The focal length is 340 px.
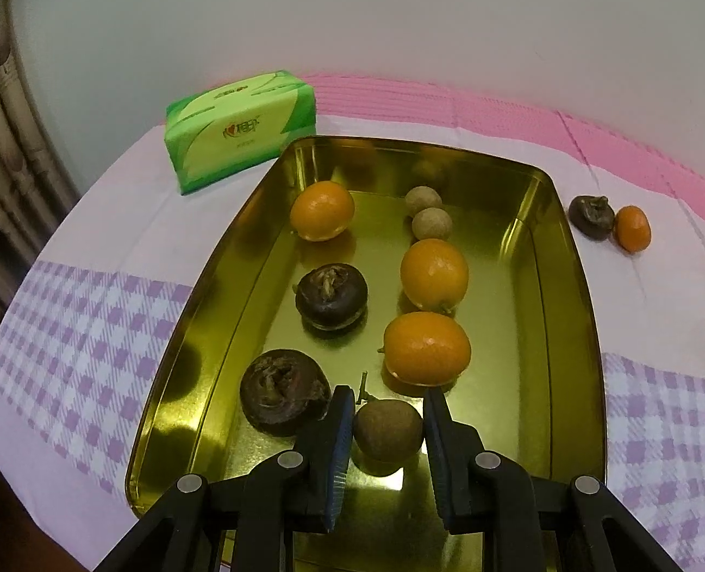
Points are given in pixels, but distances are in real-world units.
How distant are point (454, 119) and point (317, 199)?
233mm

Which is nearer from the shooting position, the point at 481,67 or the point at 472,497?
the point at 472,497

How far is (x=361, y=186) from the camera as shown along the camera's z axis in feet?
0.777

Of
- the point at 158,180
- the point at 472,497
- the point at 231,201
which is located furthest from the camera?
the point at 158,180

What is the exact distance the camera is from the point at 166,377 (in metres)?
0.117

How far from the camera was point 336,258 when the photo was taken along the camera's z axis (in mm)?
206

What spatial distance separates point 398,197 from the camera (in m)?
0.238

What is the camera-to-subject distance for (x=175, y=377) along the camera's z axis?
0.123 m

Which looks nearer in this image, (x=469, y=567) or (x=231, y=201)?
(x=469, y=567)

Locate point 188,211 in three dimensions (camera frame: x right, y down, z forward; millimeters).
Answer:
(-135, -63, 247)

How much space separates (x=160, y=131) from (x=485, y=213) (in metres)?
0.416

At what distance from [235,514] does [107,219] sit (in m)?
0.312

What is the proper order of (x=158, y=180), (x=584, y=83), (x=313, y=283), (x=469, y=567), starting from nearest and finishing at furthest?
1. (x=469, y=567)
2. (x=313, y=283)
3. (x=158, y=180)
4. (x=584, y=83)

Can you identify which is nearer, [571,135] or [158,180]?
[158,180]

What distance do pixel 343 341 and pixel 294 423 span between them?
0.181 feet

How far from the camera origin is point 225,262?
158 millimetres

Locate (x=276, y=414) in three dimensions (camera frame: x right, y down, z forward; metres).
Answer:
(-0.032, 0.052, 0.128)

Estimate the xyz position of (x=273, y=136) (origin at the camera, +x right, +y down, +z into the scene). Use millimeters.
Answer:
(-70, -130, 265)

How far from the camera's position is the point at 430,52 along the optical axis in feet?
1.209

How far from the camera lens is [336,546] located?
111 mm

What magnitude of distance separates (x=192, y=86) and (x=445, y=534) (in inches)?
26.78

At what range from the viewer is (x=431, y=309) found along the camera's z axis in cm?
16.5

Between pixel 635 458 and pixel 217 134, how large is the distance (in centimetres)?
36.1
